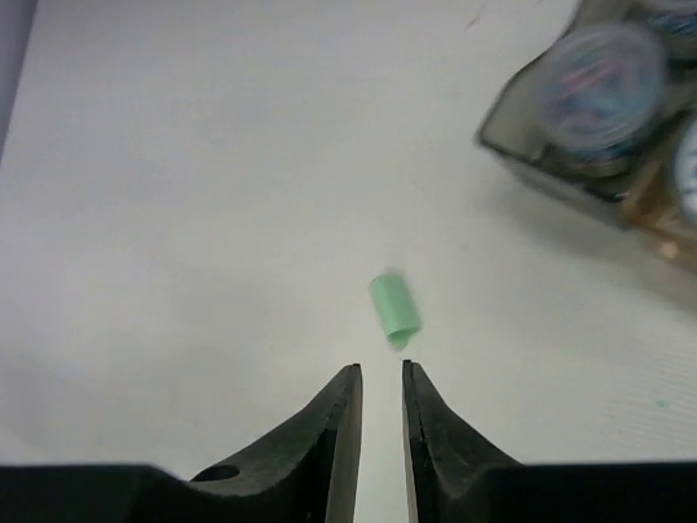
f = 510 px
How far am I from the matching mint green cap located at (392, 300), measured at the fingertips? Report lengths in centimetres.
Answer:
18 centimetres
